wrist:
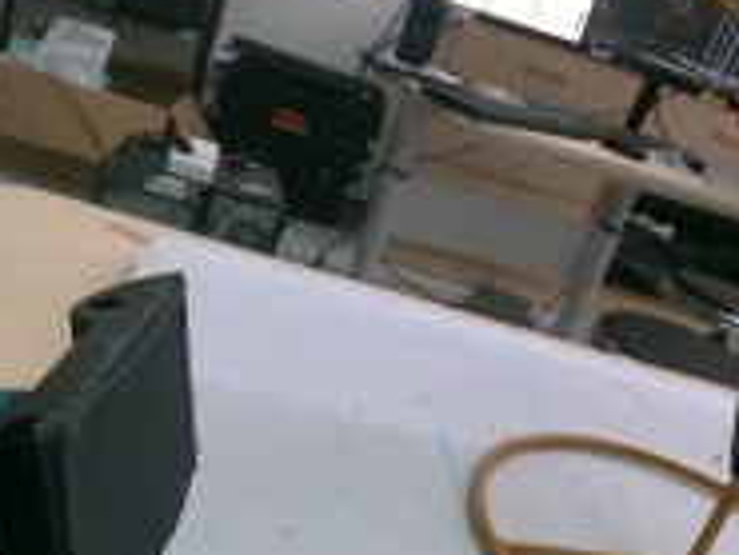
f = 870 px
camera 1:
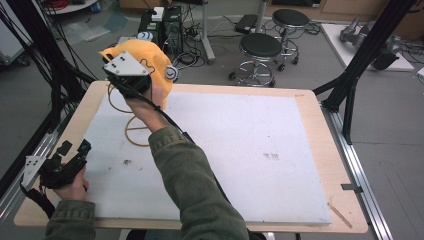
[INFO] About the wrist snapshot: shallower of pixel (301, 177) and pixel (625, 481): Pixel (625, 481).
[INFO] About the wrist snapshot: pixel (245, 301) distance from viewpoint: 384 millimeters.
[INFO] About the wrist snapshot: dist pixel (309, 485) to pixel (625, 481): 139 millimeters.
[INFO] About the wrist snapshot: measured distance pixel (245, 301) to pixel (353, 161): 2433 millimeters.
